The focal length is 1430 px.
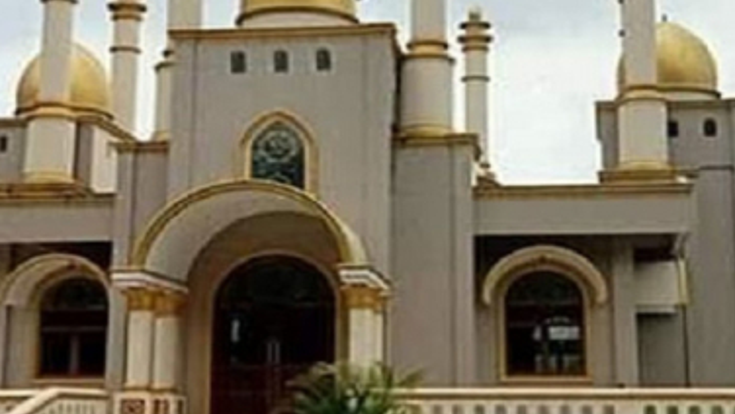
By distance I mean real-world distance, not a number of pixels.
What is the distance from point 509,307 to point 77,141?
795 centimetres

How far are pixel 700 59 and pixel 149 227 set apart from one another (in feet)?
35.3

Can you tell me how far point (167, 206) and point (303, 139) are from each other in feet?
6.96

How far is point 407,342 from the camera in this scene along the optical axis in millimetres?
19359

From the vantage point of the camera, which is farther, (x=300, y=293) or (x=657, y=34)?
(x=657, y=34)

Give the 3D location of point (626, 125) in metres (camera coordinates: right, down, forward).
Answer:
(3.82, -1.20, 21.26)

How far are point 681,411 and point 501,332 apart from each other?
14.1 feet

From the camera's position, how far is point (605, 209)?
64.5ft

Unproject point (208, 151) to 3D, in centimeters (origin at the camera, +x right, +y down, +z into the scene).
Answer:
(-225, -79, 2012)

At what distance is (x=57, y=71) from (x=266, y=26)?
3682mm

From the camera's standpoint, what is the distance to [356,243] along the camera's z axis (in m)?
18.5

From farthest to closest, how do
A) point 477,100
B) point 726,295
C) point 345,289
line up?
1. point 477,100
2. point 726,295
3. point 345,289

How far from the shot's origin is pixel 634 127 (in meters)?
21.2

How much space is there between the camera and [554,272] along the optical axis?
20.3 meters

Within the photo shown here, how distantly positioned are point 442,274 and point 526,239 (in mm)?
1471

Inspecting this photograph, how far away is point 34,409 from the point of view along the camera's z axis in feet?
52.6

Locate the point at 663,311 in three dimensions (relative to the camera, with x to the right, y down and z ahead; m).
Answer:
(4.35, 1.54, 21.27)

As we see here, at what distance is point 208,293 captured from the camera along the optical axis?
20.4m

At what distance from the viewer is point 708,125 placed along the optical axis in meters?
23.6

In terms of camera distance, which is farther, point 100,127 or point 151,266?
point 100,127

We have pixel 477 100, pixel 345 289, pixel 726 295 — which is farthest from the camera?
pixel 477 100

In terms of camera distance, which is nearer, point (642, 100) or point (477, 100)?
point (642, 100)

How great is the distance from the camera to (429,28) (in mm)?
20833
